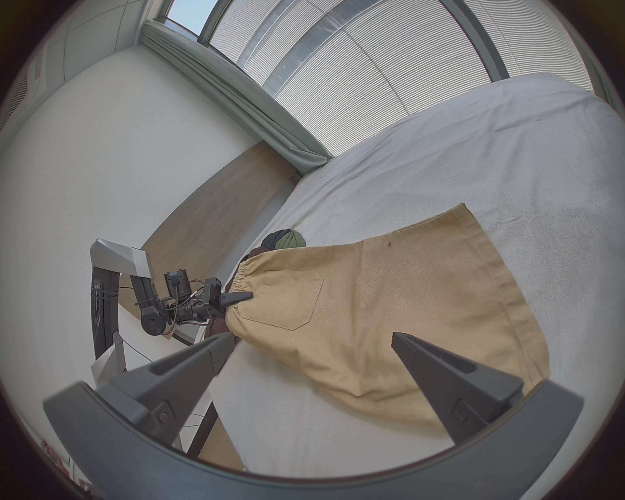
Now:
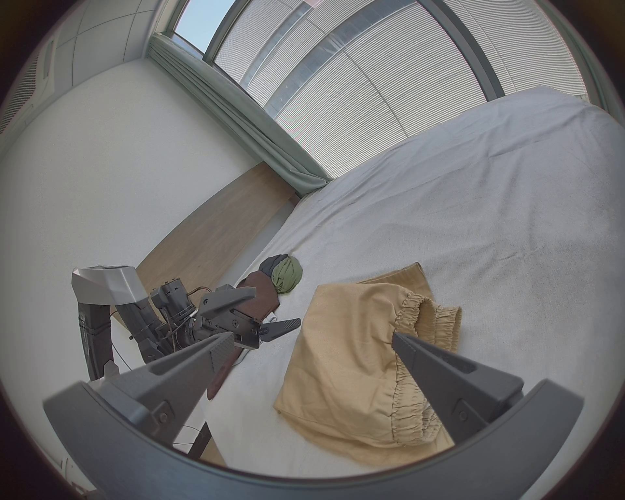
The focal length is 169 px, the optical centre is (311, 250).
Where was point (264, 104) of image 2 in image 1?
[262, 84]
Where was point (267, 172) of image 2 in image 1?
[267, 151]
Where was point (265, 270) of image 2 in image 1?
[268, 245]
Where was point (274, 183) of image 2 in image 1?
[274, 162]
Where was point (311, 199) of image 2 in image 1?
[313, 177]
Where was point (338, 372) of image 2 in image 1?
[345, 333]
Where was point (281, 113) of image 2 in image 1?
[280, 93]
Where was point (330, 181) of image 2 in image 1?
[331, 158]
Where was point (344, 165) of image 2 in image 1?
[346, 143]
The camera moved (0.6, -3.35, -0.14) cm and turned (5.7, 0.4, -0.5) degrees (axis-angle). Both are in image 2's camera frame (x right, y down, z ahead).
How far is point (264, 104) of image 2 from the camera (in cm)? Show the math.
In image 1: (262, 84)
Lens distortion: too large to triangulate
Depth ≈ 101.3 cm
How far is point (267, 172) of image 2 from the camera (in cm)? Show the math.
In image 1: (267, 151)
Lens distortion: too large to triangulate
Depth ≈ 129.9 cm
